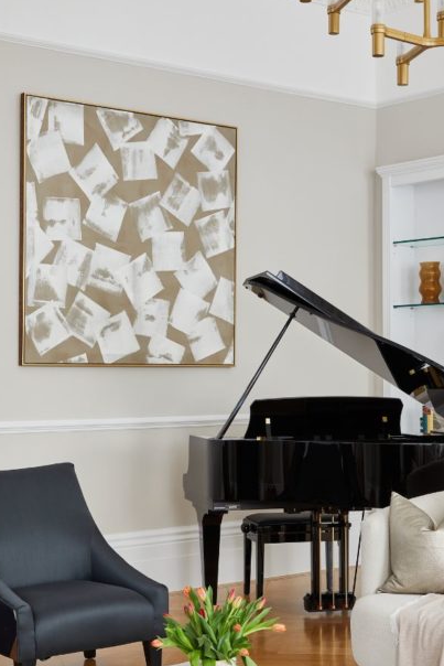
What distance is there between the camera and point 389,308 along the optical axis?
753cm

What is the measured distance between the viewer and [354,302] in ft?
25.0

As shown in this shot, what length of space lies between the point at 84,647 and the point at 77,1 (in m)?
3.55

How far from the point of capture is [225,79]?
22.9ft

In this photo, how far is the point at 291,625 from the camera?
5792 millimetres

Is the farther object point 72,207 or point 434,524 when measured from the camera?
point 72,207

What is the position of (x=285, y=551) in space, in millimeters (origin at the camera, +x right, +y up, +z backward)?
(393, -1345, -7185)

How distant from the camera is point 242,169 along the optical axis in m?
7.05

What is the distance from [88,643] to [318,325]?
2.05 metres

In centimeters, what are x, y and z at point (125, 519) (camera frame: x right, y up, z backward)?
(-54, -104, -655)

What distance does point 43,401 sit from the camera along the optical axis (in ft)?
20.5

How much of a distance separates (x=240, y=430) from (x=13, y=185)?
2.01 metres

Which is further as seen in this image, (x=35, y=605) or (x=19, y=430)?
(x=19, y=430)

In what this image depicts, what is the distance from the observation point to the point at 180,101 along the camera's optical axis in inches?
268

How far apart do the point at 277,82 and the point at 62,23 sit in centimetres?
149

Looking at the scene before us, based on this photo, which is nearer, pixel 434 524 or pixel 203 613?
pixel 203 613

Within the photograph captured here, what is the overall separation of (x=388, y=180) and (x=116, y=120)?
198 cm

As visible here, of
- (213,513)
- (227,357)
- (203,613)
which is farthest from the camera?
(227,357)

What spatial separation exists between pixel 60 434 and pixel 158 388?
2.21 ft

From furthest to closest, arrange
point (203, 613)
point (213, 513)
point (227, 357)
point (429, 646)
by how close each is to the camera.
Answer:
point (227, 357) > point (213, 513) > point (429, 646) > point (203, 613)

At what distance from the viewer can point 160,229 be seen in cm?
665

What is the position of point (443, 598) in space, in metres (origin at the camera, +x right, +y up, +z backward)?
(0.78, -0.93, -4.10)

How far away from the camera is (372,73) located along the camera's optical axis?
304 inches
